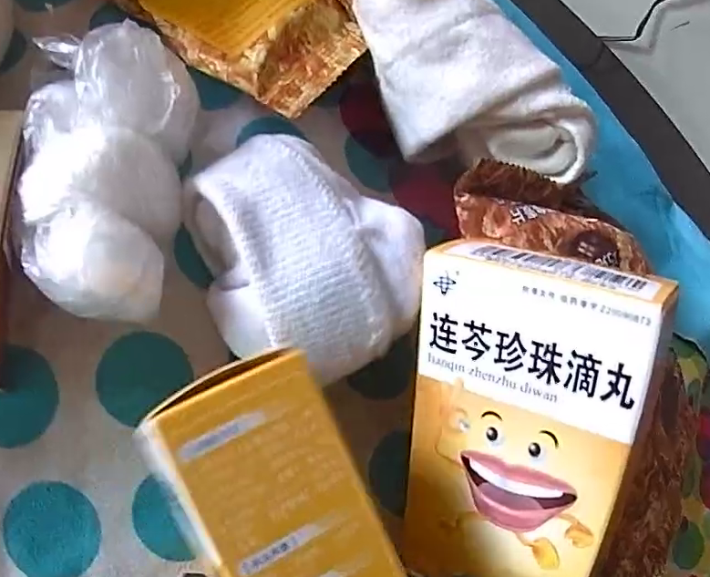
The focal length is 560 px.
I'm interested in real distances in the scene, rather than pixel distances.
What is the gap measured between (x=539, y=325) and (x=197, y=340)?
8.4 cm

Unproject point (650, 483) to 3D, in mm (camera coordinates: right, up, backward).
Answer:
(80, -47, -128)

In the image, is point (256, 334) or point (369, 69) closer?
point (256, 334)

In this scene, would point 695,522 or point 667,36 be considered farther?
point 667,36

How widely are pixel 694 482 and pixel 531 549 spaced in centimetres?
17.8

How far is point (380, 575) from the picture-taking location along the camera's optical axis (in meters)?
0.090

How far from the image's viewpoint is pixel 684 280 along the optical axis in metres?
0.250

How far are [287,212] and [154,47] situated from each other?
0.053m

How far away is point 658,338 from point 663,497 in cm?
8.0

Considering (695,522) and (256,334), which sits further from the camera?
(695,522)

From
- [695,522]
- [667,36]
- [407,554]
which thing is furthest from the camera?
[667,36]

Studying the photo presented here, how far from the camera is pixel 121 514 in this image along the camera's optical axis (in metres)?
0.117

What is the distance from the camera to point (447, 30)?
14.2cm

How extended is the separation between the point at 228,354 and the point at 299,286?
41 mm

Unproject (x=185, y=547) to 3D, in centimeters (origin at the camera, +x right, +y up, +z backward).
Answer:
(-4.2, -6.2, -12.1)

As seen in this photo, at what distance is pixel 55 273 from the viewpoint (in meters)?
0.098

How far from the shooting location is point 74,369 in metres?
0.122

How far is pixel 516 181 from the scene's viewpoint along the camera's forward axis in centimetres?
14.7

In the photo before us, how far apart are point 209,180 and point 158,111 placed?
2.0cm

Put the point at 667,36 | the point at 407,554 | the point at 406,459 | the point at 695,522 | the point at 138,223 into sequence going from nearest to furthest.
1. the point at 138,223
2. the point at 407,554
3. the point at 406,459
4. the point at 695,522
5. the point at 667,36

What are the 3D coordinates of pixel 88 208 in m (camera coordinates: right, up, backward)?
(-0.052, 0.018, -0.102)

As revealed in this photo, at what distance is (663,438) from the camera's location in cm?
15.6

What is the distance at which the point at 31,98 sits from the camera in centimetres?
10.5
